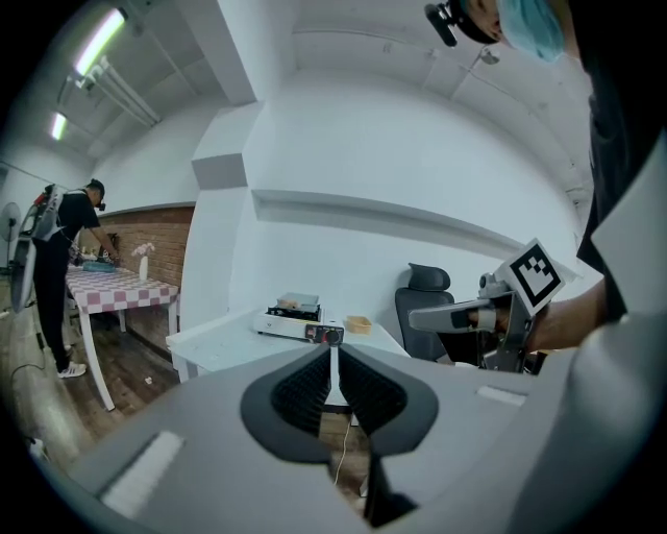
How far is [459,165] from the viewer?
2.884 feet

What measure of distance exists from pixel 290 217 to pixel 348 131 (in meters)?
0.72

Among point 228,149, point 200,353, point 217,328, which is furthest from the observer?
point 228,149

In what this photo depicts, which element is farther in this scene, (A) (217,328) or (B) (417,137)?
(B) (417,137)

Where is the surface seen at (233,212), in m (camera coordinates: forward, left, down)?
(0.809, 0.573, -0.319)

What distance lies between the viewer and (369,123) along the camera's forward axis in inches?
34.97

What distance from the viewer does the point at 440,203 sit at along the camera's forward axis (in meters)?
0.85

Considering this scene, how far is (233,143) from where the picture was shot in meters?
0.68

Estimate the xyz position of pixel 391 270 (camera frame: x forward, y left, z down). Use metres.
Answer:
(0.979, -0.384, 0.026)

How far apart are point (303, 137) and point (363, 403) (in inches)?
49.28

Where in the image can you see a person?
[54,273]

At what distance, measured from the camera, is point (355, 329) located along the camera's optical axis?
0.69 meters

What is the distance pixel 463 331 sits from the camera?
136mm

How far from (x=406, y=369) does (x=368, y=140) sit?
48.48 inches

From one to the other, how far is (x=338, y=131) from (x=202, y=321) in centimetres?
150.5

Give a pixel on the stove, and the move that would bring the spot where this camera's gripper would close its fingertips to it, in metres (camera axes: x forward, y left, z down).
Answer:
[297, 328], offset (0.420, 0.129, 0.165)

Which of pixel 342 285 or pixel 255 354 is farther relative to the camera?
pixel 342 285

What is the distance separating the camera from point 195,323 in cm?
77.2

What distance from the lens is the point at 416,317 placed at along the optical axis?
0.17 meters
